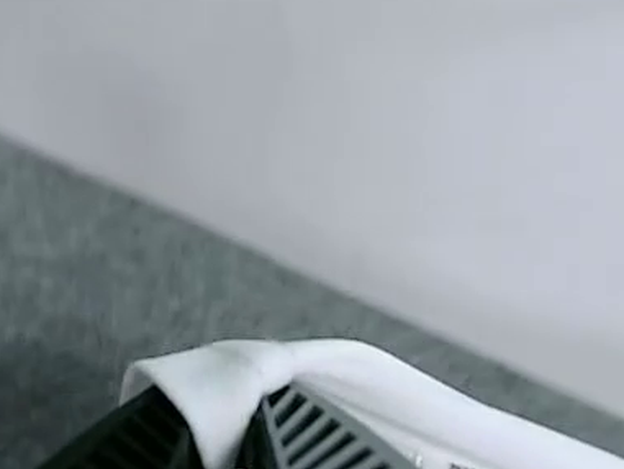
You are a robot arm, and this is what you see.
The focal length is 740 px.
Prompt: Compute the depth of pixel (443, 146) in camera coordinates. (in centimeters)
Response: 35.4 centimeters

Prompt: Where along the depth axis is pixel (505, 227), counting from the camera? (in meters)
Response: 0.362 meters

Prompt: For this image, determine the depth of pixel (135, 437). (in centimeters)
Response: 10.7 centimeters

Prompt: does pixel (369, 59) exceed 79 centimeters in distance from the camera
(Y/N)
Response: N

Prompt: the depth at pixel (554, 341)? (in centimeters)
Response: 37.8 centimeters

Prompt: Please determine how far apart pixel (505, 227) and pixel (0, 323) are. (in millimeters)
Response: 232 millimeters

